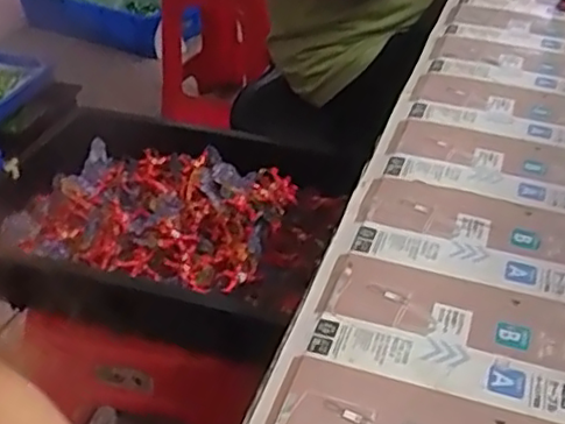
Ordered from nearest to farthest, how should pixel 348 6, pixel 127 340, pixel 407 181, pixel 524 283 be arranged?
pixel 524 283, pixel 407 181, pixel 127 340, pixel 348 6

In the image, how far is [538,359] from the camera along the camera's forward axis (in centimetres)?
41.6

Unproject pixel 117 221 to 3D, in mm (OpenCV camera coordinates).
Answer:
(-196, 12, 869)

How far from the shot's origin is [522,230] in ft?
1.67

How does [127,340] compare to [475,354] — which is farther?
[127,340]

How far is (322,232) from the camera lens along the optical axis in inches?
33.40

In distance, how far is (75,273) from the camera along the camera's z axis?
751 millimetres

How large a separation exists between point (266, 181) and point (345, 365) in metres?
0.52

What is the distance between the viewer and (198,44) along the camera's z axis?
2094 millimetres

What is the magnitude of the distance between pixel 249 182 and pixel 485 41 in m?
0.32

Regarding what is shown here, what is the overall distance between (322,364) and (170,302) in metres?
0.32

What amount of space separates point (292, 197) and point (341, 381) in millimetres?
485

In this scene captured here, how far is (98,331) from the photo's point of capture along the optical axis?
2.557 feet

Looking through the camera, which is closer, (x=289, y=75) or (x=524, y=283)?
(x=524, y=283)

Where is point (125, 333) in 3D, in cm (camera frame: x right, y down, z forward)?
(-16.5, 12.8, 76.9)

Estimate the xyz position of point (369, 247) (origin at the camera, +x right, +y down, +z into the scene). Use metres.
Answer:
(0.060, 0.024, 0.497)

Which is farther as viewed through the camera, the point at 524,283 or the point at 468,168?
the point at 468,168

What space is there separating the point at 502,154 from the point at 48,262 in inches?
18.73

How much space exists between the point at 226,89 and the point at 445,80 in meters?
1.40

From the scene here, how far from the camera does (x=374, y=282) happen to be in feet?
1.53

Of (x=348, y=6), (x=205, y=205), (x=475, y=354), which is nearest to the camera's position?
(x=475, y=354)

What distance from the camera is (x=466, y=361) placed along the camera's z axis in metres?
0.42

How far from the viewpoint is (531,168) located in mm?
570
